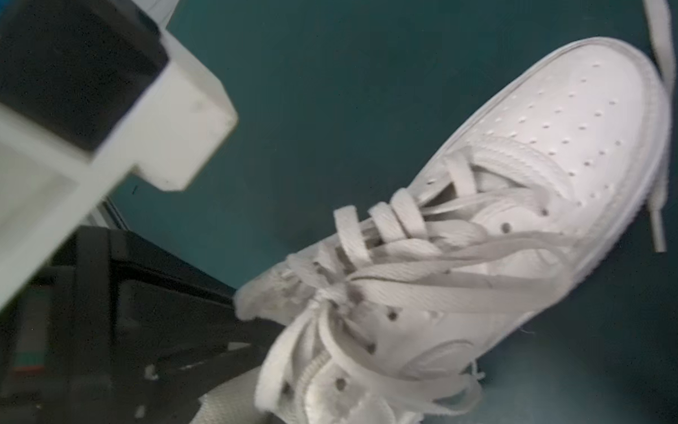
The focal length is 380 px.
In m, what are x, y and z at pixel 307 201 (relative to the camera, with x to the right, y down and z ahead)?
(-0.022, -0.006, 0.298)

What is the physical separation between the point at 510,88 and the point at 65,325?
0.676 feet

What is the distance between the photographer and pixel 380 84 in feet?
0.95

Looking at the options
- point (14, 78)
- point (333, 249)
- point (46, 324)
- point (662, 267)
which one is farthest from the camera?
point (662, 267)

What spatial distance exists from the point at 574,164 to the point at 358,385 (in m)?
0.12

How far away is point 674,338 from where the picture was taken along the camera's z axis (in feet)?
0.50

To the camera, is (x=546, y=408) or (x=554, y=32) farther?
(x=554, y=32)

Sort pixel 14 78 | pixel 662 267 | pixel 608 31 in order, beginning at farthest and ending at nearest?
pixel 608 31
pixel 662 267
pixel 14 78

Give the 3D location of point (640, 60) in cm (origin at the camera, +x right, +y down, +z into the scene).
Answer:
(13.0, -6.1, 15.8)

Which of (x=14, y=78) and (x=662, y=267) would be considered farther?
(x=662, y=267)

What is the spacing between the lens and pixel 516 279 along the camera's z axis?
5.35 inches

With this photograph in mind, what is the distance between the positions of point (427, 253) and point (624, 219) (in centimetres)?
8.6

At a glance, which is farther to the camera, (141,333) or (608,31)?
(608,31)

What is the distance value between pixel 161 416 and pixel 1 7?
120 mm

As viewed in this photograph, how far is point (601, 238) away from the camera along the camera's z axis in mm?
143

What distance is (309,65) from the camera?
13.34 inches

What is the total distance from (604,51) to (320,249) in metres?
0.15

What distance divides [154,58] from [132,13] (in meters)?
0.01

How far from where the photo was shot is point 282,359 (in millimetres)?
120

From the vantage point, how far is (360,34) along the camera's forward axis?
315 millimetres

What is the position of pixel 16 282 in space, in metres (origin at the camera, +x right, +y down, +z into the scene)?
(-0.078, 0.017, 0.100)

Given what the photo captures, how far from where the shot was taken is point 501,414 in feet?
0.60

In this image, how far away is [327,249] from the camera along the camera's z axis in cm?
14.2
